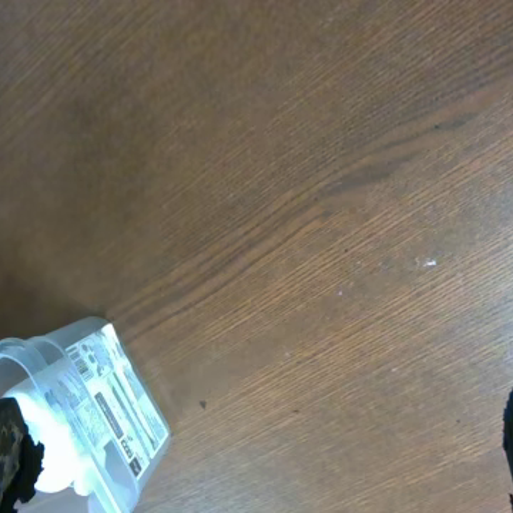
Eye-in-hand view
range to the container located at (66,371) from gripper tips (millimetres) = 205
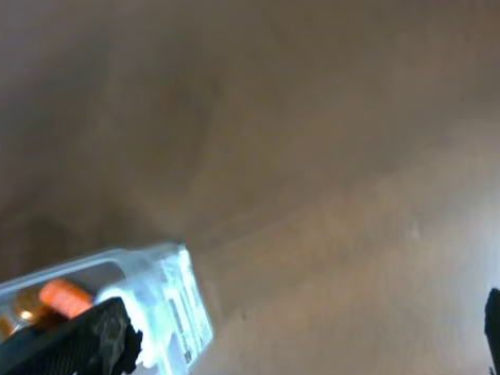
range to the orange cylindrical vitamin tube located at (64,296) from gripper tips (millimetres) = 349
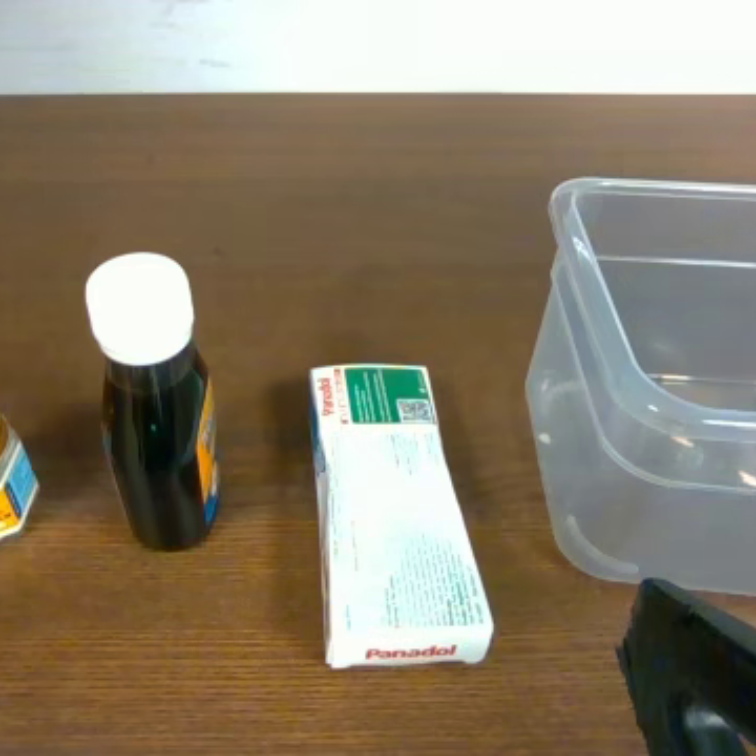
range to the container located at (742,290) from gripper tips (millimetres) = 284
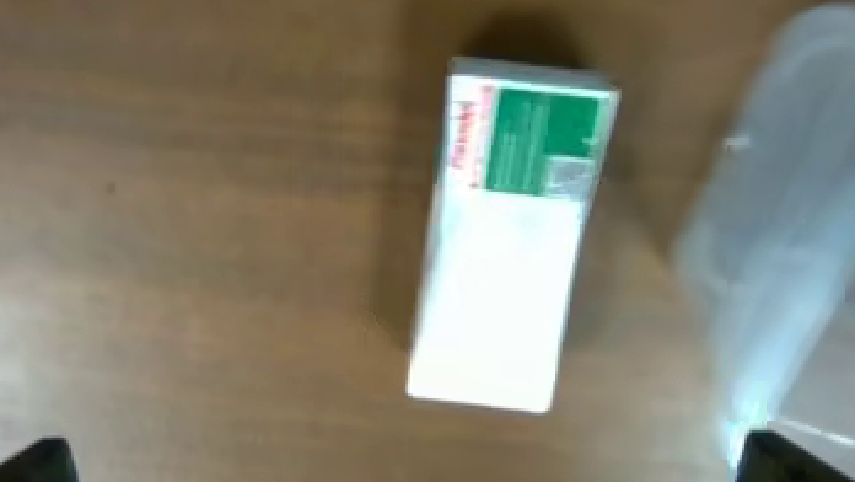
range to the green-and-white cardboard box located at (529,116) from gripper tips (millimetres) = 160
